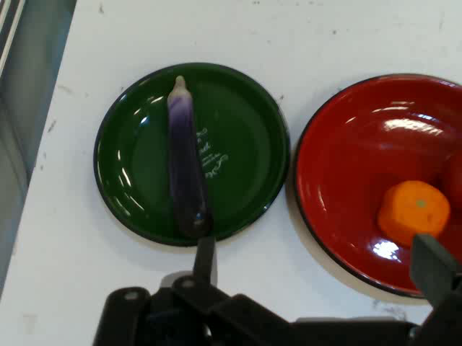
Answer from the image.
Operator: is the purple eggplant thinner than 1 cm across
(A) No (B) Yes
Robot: A
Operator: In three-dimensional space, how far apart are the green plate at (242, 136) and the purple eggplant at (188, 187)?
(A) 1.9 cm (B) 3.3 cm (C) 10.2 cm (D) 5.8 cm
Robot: C
